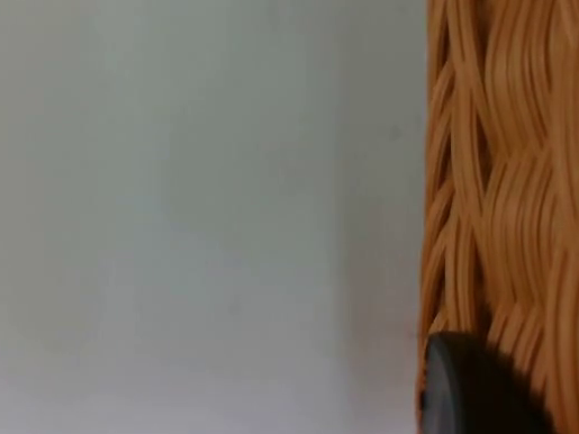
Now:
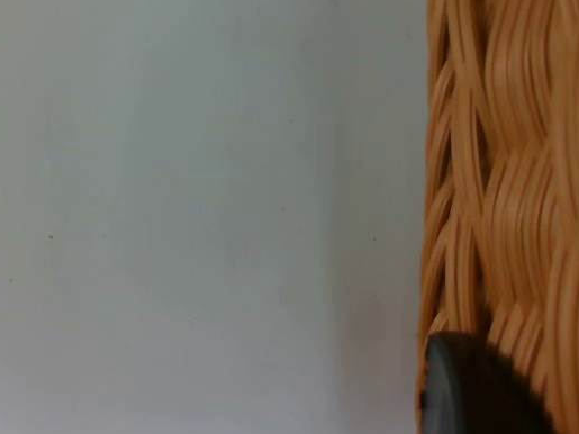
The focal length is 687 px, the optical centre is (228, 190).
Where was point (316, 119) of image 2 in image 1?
[255, 142]
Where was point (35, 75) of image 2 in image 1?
out of view
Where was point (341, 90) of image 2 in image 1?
[280, 112]
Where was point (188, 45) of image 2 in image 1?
[119, 78]
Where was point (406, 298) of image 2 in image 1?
[355, 313]
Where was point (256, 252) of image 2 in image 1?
[199, 277]
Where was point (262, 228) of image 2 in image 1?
[204, 254]
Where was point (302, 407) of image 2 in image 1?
[252, 426]
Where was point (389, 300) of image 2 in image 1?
[338, 316]
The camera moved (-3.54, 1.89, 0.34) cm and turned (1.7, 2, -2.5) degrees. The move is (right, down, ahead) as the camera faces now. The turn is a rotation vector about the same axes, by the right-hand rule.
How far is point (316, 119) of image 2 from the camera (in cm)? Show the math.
Match in image 1: (255, 142)
Lens distortion: small
Without the rotation = (255, 142) rotated by (-1.7, -2, 2.5) degrees = (233, 163)
Parallax in x = 233 - 316 = -83 px
Pixels from centre = 233 - 228 = 5 px
Depth = (focal length × move right - pixels from centre × move ahead) / parallax = (687 × (-3.54) - 5 × 0.34) / (-83) = (-2431.98 - 1.7) / (-83) = -2433.68 / (-83) = 29.3 cm
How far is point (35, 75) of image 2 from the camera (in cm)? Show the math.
Match in image 1: out of view, so can't triangulate
Depth ≈ 24.9 cm
